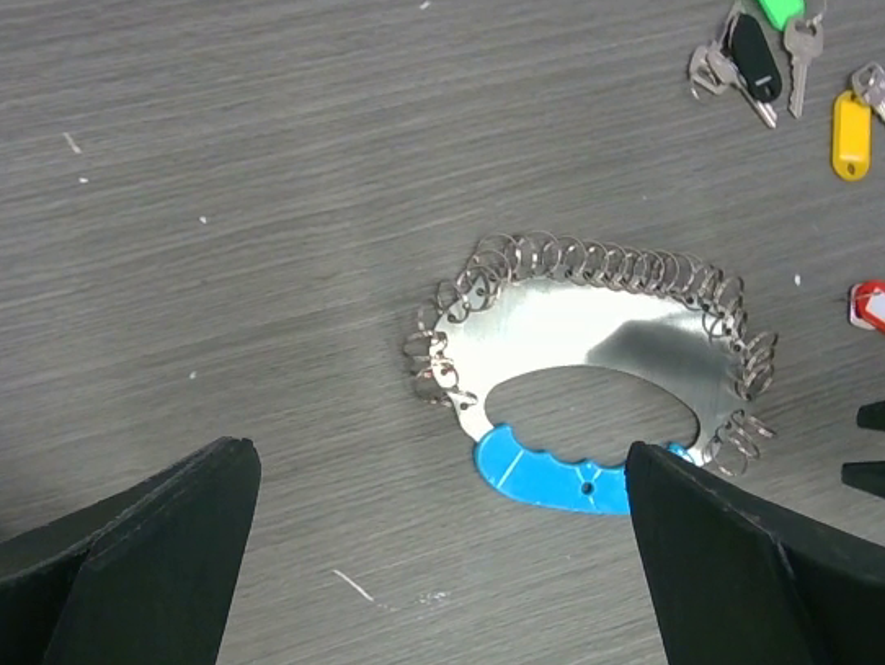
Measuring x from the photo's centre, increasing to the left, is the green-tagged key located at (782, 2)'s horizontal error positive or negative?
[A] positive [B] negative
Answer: [B] negative
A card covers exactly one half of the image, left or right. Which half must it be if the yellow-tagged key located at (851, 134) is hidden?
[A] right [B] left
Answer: [A] right
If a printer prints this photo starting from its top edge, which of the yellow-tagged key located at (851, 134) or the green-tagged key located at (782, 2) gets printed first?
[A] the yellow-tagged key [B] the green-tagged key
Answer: [B] the green-tagged key
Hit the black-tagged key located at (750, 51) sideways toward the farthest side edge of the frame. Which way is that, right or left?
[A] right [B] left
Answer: [B] left
